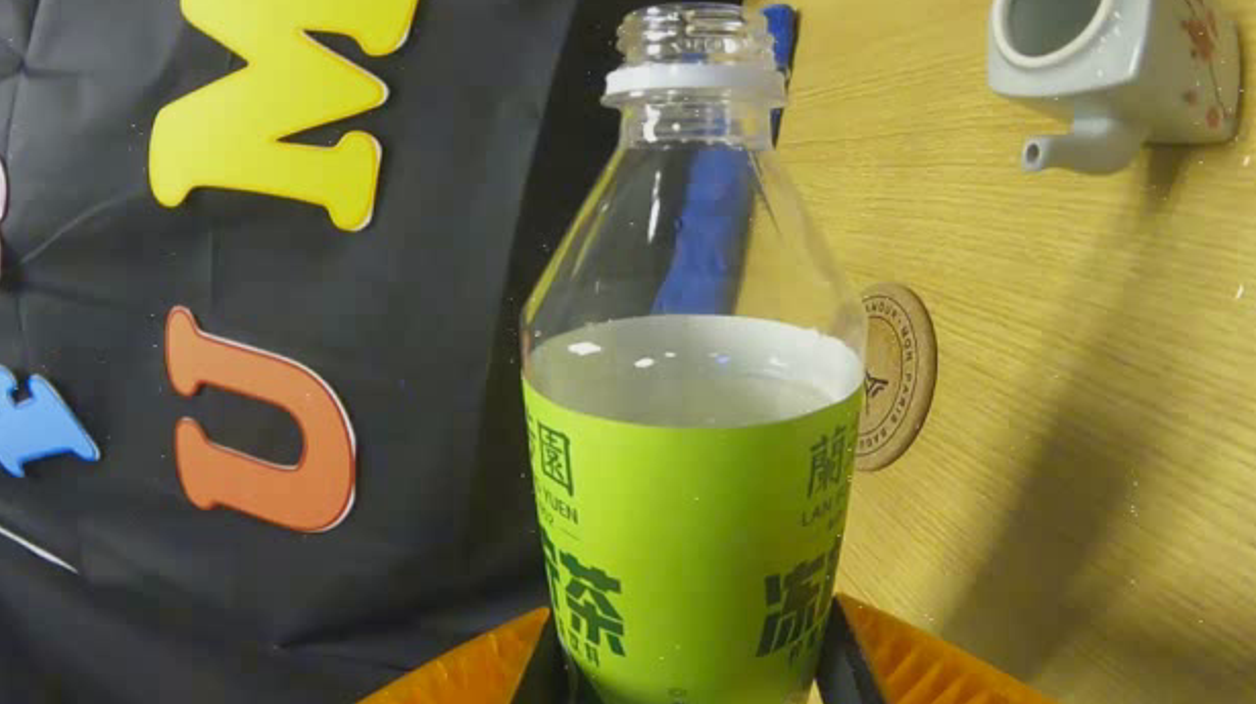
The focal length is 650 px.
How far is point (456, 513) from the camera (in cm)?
70.3
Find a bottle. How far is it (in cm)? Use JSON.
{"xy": [695, 313], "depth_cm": 9.2}
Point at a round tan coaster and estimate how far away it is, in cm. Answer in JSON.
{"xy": [895, 313], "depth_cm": 28.9}
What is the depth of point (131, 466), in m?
0.636
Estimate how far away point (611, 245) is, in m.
0.095
